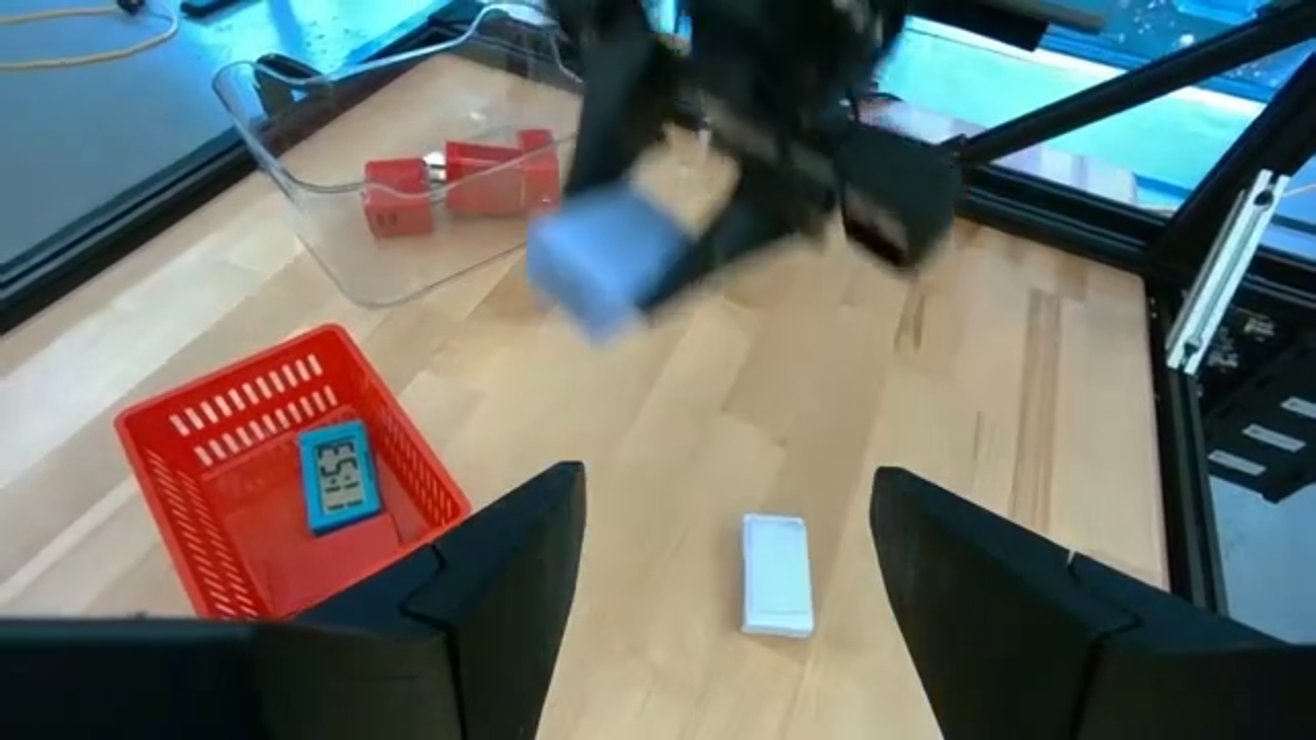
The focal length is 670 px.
Question: Is the white rectangle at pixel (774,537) too wide for gripper fingers that max out at 5 cm? Answer in JSON.
Answer: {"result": false}

Question: Moving the white rectangle horizontally to reach the red basket at pixel (208,438): right or left? Answer in JSON.
Answer: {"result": "left"}

Question: Camera stays still; the small teal digital clock moves. Right or left to be horizontally centred? Answer in JSON.
Answer: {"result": "right"}

